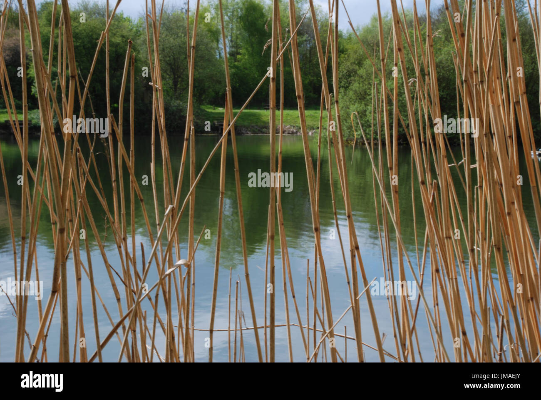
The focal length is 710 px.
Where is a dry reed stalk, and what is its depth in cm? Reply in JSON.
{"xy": [219, 233], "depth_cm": 232.2}
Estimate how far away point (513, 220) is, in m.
2.40
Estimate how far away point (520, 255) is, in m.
2.38
